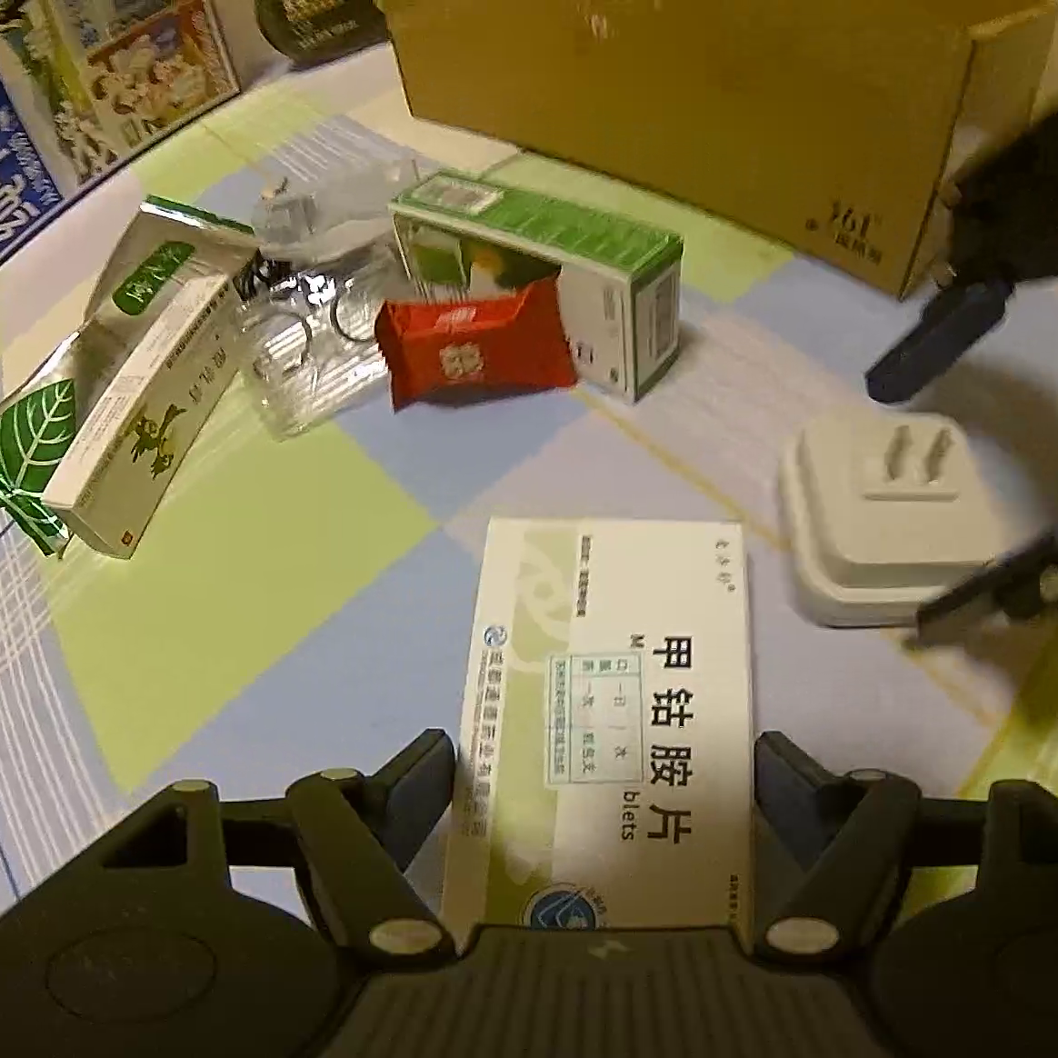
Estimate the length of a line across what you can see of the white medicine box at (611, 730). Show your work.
Real size ≈ 7.2 cm
Edge pixels: (461, 730), (751, 730)
Apparent size = 751 − 461 = 290 px
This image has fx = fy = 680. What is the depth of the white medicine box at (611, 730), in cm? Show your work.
Distance = focal length × real size / apparent size = 680 × 7.2 / 290 = 16.9 cm
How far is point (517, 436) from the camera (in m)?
0.232
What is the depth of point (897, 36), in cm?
15.7
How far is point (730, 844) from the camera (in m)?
0.146
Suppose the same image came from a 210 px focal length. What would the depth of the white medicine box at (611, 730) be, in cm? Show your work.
Distance = focal length × real size / apparent size = 210 × 7.2 / 290 = 5.2 cm
